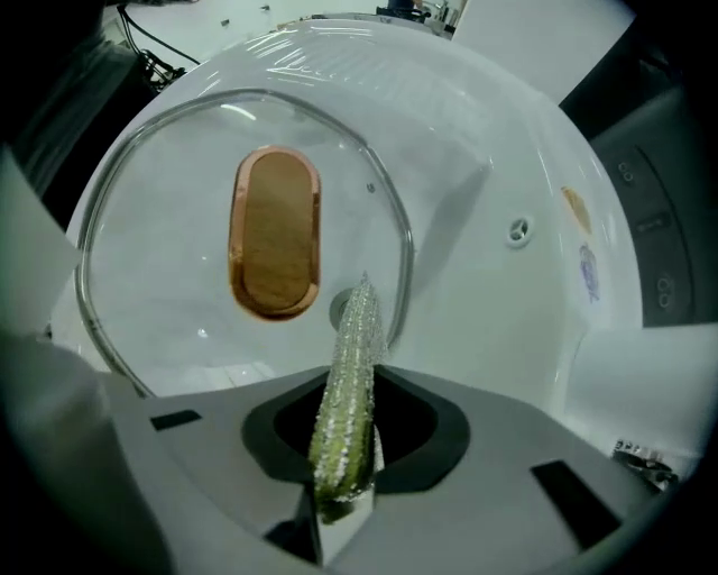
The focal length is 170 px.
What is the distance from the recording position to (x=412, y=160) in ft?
0.545

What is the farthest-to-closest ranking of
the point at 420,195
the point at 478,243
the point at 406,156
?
1. the point at 420,195
2. the point at 406,156
3. the point at 478,243

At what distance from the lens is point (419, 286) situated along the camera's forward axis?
202 mm

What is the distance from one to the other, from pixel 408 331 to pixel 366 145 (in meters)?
0.227

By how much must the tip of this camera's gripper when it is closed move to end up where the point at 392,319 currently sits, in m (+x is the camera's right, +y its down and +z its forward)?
(0.048, -0.005, 0.104)

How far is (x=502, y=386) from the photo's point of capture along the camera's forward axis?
0.250ft

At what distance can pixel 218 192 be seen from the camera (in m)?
0.165

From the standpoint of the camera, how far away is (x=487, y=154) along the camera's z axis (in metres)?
0.138

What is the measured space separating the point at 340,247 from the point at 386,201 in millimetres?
83

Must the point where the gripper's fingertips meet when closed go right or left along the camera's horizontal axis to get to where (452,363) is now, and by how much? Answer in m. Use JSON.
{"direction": "right", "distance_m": 0.086}

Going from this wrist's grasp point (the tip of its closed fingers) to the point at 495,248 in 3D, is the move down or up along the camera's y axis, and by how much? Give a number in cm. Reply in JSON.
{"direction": "up", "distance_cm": 8.1}

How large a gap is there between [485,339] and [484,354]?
11 mm

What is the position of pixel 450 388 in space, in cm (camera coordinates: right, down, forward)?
(4.2, 5.0, 6.6)

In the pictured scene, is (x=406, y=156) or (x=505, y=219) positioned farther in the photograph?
(x=406, y=156)

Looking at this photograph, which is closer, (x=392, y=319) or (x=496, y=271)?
(x=496, y=271)

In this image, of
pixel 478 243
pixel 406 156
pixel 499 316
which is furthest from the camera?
pixel 406 156

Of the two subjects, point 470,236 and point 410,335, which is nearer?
point 470,236

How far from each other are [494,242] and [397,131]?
156 millimetres

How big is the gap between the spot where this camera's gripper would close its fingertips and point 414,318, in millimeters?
116

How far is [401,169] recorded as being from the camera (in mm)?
177

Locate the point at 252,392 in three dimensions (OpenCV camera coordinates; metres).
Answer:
(-0.049, 0.050, 0.061)

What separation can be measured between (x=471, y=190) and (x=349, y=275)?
0.178m

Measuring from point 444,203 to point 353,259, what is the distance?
0.451 ft

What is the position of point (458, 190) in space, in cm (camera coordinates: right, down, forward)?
(11.9, -11.1, 17.3)

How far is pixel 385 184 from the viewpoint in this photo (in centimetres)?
19.2

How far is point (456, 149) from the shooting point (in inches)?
5.69

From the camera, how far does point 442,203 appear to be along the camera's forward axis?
0.632 feet
